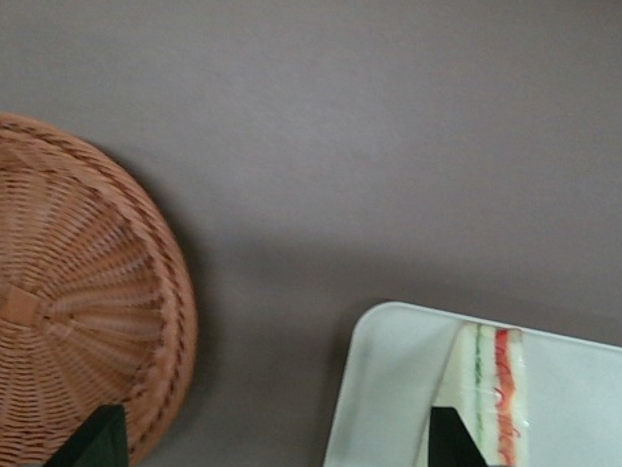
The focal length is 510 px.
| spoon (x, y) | no spoon visible |
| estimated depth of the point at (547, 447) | 0.424 m |
